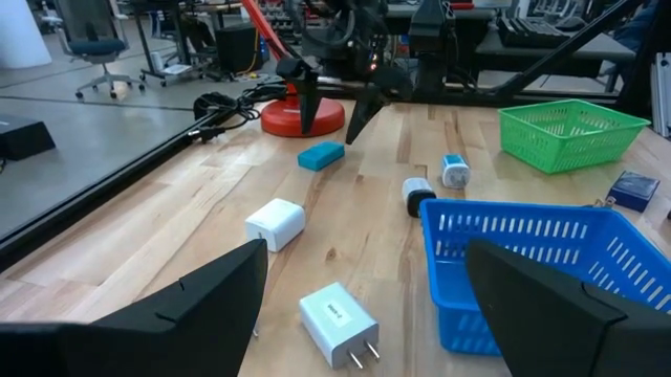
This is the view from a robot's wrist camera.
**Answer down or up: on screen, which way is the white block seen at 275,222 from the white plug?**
Up.

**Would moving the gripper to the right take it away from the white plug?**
Yes.

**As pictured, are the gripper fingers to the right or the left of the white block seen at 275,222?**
Right.

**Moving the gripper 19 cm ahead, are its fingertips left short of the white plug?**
No.

